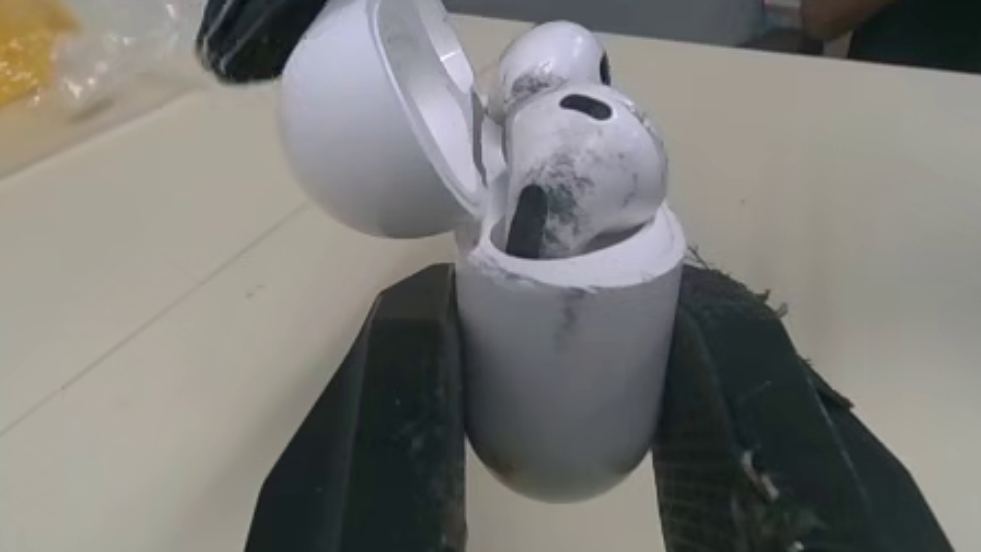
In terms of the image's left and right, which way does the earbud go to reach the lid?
Left.
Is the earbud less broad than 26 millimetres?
Yes.
